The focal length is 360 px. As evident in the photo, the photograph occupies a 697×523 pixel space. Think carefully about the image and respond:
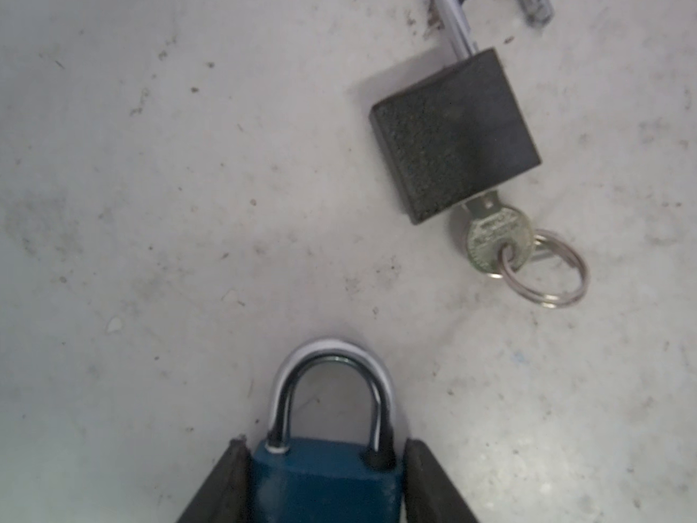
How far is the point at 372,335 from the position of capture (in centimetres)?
9.8

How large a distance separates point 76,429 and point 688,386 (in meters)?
0.165

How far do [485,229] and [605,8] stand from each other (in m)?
0.061

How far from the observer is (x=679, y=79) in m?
0.095

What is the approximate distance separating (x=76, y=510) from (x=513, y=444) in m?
0.124

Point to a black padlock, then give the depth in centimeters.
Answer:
(453,136), 8.4 centimeters

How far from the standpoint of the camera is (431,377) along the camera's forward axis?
98 mm

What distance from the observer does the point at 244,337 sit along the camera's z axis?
0.321 ft

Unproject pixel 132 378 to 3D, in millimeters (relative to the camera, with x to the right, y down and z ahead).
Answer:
(-61, 31, 99)

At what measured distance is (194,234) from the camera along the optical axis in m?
0.097

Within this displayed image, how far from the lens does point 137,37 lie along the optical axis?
0.311 feet

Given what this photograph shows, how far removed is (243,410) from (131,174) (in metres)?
0.068

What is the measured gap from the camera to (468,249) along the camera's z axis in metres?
0.093

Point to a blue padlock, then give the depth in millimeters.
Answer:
[326,502], 82 millimeters

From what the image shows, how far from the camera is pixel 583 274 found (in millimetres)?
90

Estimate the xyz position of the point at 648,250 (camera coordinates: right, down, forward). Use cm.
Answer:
(7.6, -0.3, 9.6)
